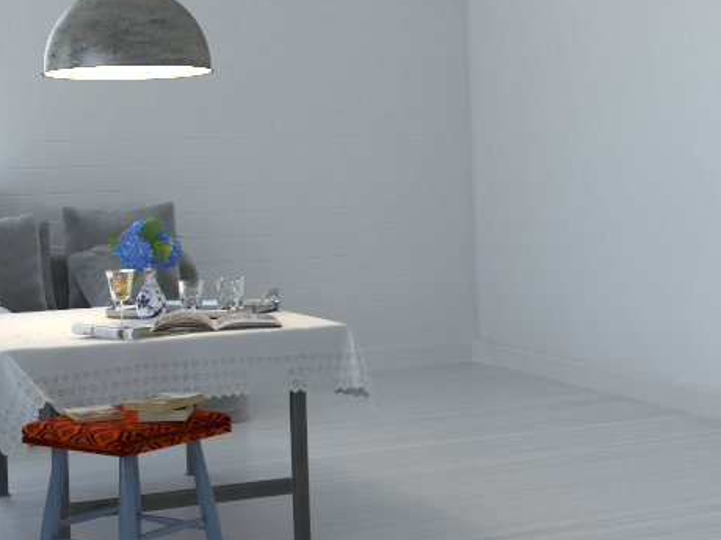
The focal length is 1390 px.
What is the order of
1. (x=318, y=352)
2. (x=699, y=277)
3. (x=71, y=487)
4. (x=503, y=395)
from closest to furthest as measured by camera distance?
1. (x=318, y=352)
2. (x=71, y=487)
3. (x=699, y=277)
4. (x=503, y=395)

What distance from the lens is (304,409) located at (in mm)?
4505

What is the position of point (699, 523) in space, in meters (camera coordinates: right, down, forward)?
(1.13, 0.84, 4.71)

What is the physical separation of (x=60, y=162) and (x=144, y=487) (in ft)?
9.60

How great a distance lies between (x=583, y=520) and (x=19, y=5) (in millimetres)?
4640

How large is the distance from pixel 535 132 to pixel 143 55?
3.94 m

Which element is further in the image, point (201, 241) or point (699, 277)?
point (201, 241)

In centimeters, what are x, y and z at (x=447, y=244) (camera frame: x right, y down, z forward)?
(55, -16, 886)

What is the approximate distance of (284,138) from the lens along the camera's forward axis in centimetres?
841

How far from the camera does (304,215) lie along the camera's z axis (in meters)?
8.49

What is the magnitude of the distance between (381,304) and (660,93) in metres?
2.50

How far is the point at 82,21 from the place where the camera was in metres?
4.61

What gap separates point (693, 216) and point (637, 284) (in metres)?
0.62

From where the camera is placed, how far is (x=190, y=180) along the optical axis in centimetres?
819

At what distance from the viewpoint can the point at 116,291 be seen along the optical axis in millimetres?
4497

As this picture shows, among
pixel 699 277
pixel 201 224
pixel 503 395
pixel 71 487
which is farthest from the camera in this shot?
pixel 201 224

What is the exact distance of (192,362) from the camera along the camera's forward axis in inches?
169

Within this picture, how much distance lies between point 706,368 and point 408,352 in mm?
2446

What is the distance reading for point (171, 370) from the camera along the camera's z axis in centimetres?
429

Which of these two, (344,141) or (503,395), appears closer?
(503,395)

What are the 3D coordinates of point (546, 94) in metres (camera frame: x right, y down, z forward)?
(1.07, -1.01, 7.96)

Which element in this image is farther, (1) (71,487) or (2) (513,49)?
(2) (513,49)

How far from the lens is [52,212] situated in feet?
25.9
